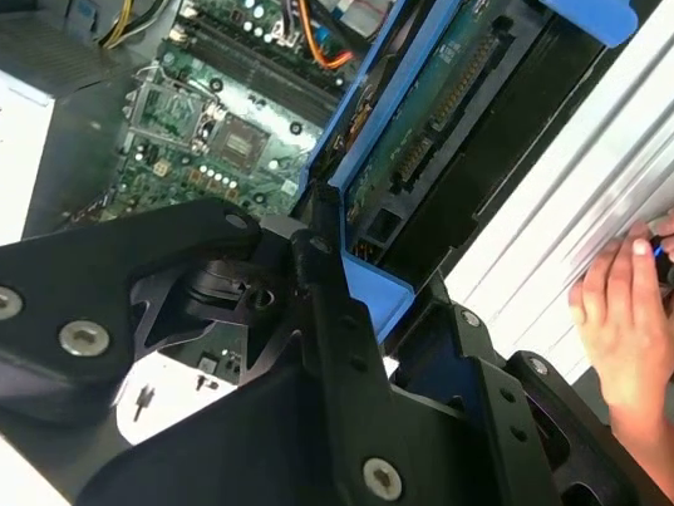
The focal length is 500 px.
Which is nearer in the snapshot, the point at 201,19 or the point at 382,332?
the point at 382,332

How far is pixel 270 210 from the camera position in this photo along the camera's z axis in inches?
18.63

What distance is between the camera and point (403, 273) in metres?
0.13

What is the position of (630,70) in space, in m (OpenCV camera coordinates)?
(0.246, -0.153, 0.417)

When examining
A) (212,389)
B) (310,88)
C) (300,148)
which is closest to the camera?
(212,389)

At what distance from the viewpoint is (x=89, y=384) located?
62mm

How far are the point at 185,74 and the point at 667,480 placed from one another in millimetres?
701

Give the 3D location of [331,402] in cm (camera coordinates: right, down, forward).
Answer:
(-0.1, 2.1, 6.9)

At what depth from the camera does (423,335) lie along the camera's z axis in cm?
12.9

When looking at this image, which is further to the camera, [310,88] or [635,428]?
[635,428]

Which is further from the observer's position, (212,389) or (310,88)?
(310,88)

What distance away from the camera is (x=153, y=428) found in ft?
2.14

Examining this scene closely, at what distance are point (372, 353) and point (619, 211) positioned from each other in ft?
1.57

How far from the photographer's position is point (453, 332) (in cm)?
11.6

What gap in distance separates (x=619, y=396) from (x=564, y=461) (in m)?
0.51

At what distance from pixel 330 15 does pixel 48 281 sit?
1.051ft

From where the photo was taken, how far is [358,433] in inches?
2.61

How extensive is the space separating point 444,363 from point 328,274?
0.113 feet

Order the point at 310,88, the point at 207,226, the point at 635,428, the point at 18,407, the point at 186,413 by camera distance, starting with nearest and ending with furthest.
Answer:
1. the point at 18,407
2. the point at 207,226
3. the point at 310,88
4. the point at 635,428
5. the point at 186,413

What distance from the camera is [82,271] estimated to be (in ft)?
0.25

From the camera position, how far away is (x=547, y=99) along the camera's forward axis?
4.31 inches

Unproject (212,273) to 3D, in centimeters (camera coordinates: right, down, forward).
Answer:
(-2.6, 0.4, 10.2)

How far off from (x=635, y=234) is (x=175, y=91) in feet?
1.44
